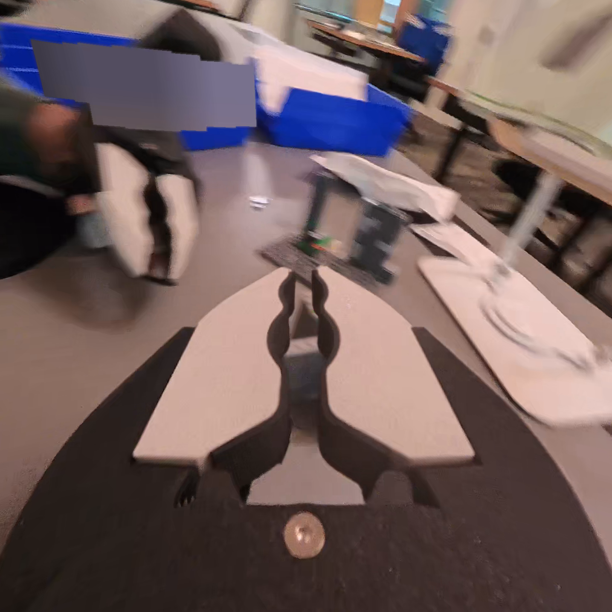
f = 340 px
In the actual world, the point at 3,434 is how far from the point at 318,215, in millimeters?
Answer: 337 mm
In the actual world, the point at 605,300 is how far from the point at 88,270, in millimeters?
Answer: 2704 mm
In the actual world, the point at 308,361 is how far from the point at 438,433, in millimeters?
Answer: 144 mm
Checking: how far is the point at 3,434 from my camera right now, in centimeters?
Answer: 19.0 cm
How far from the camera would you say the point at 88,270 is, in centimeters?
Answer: 29.1 cm
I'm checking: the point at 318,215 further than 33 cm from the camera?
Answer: Yes
